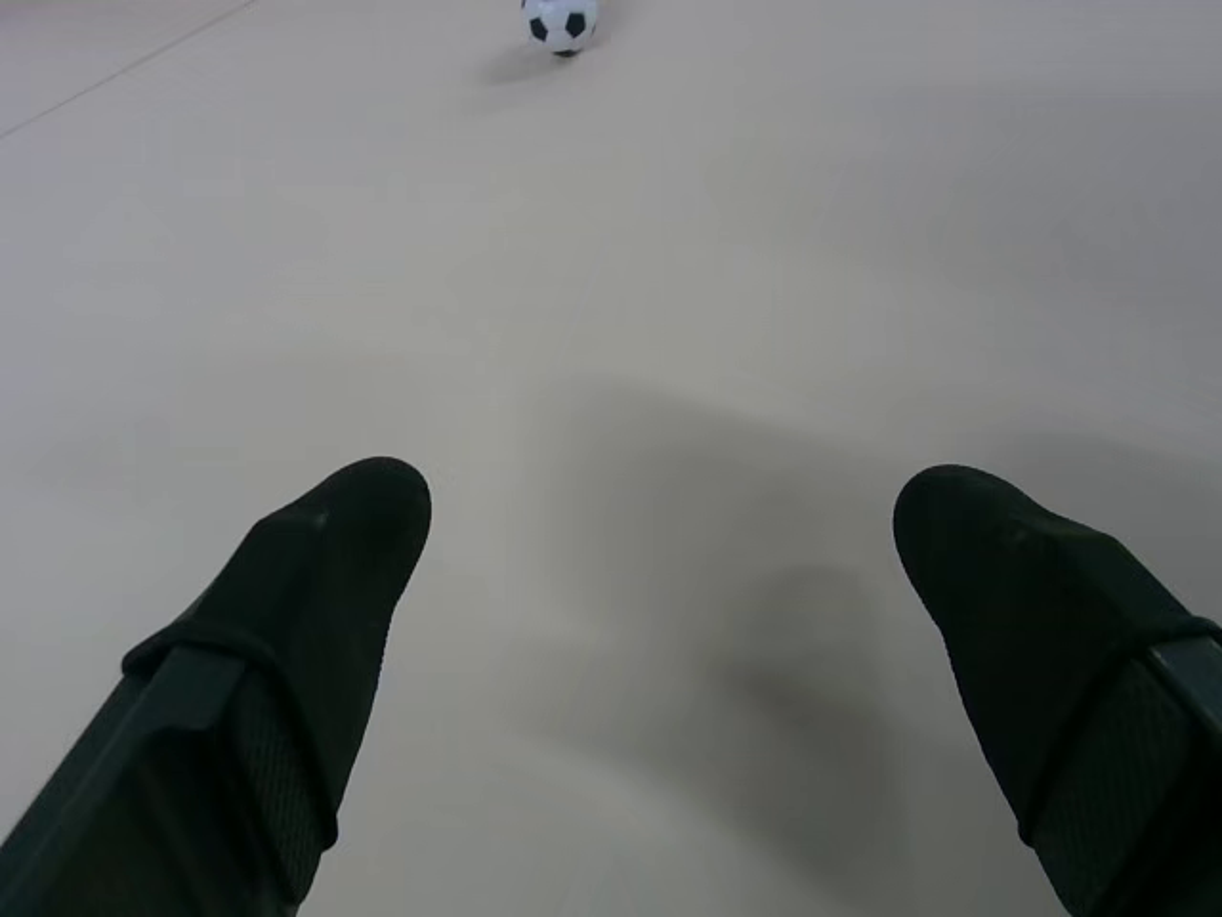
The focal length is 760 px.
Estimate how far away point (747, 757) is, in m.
0.107
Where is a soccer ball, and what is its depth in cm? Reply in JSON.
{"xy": [562, 33], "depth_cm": 23.3}
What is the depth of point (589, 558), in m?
0.130
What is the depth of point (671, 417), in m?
0.145
